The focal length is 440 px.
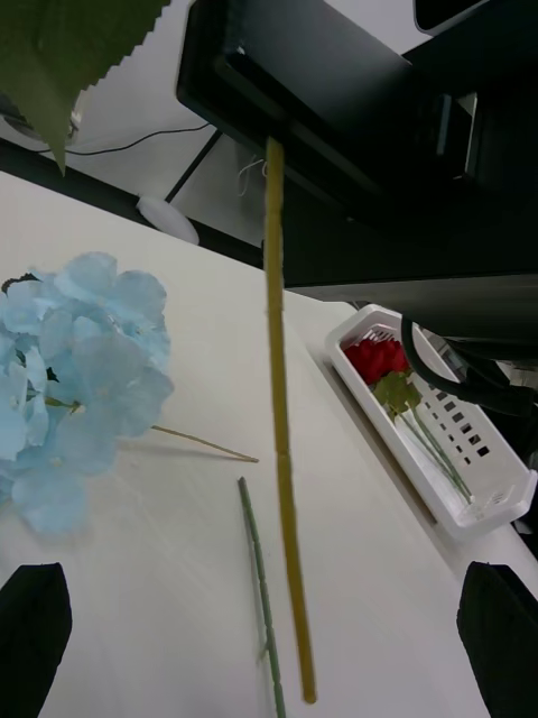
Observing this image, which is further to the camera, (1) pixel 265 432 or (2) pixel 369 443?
(2) pixel 369 443

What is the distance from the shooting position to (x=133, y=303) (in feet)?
0.89

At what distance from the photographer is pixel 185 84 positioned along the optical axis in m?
0.08

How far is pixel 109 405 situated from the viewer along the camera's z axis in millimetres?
247

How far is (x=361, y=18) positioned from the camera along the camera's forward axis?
2009 millimetres

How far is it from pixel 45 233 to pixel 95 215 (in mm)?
103

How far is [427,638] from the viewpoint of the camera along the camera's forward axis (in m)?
0.45

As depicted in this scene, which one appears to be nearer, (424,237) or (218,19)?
(218,19)

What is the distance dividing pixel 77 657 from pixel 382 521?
15.54 inches

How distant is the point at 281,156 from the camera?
0.309 feet

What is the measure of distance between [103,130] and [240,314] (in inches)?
67.87

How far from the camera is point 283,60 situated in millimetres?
78

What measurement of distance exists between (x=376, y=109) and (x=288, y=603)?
362 mm

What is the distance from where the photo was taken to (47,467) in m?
0.24

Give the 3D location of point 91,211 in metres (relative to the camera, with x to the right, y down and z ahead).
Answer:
(-0.212, -0.179, 0.529)

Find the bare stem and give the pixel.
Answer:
(279, 450)

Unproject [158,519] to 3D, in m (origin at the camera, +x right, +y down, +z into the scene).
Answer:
(-0.079, 0.117, 0.319)

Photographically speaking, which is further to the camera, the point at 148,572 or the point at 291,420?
the point at 291,420
